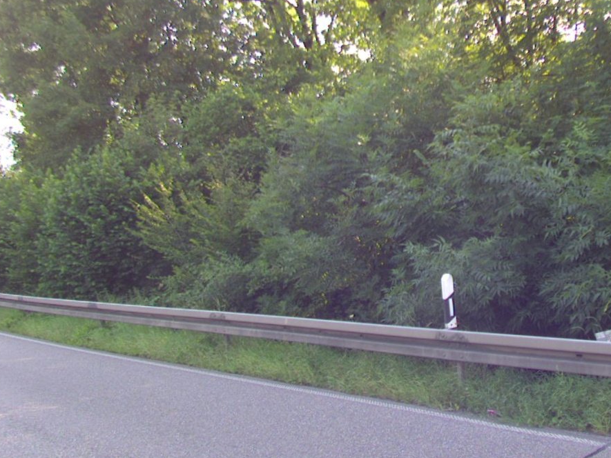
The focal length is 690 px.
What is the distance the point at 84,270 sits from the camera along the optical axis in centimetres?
1755

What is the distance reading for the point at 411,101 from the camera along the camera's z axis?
1090 cm

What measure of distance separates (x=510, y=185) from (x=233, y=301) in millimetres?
6902

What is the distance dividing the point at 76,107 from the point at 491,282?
76.5 ft

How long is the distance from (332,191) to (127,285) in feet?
28.8

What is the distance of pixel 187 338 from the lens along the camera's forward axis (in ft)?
35.7

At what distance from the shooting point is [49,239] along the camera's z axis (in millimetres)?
20909

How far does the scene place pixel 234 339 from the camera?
9811 millimetres

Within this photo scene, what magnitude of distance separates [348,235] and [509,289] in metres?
3.67

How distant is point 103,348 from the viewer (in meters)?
11.9

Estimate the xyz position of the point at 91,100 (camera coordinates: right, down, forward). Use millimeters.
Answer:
(-8330, -4904, 28033)

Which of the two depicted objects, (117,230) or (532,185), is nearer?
(532,185)

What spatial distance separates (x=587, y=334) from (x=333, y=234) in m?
4.76

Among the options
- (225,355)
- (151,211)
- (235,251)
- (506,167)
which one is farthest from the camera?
(151,211)

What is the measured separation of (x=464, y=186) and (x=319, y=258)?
2253 mm

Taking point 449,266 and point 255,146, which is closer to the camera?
point 449,266

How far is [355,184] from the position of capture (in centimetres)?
1037

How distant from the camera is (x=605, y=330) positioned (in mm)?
6545

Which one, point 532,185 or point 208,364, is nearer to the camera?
point 532,185

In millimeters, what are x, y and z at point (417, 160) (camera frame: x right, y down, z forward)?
(1872, -1108, 11375)

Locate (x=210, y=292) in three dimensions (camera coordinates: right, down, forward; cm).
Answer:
(-171, 112, 1268)

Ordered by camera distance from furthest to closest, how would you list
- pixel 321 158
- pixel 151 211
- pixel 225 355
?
pixel 151 211
pixel 321 158
pixel 225 355

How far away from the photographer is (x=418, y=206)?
892 cm
